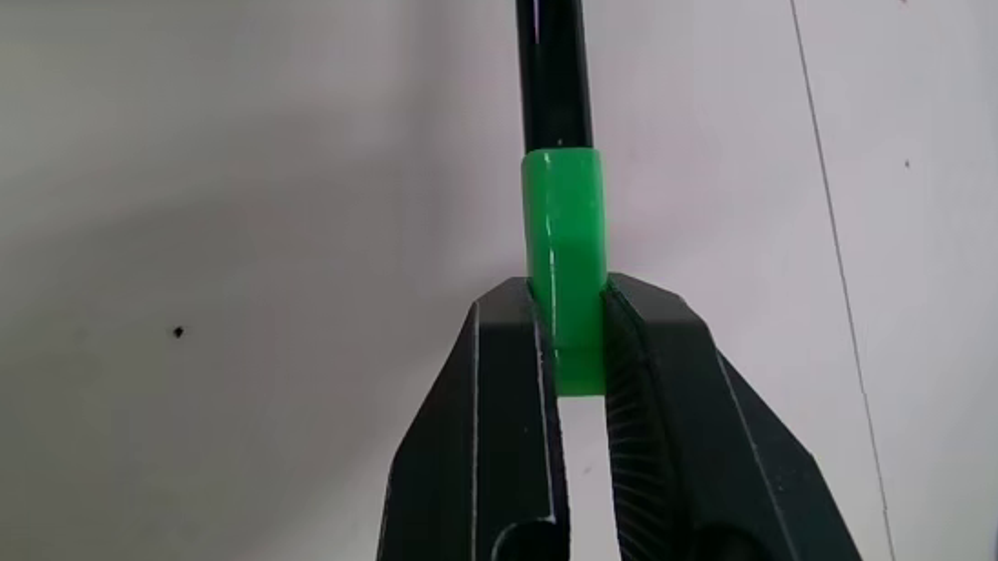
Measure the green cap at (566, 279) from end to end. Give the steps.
Real span ≈ 3.3 cm
Endpoints: (561, 148), (572, 395)
Apparent span = √((572 - 561)² + (395 - 148)²) = 247 px
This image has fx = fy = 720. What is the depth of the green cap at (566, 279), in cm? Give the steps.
Distance = focal length · real span / apparent span = 720 · 3.3 / 247 = 9.6 cm
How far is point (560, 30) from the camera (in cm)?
10.6
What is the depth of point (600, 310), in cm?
9.5
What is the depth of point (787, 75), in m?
0.247
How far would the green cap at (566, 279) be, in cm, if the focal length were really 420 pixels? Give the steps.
Distance = focal length · real span / apparent span = 420 · 3.3 / 247 = 5.6 cm
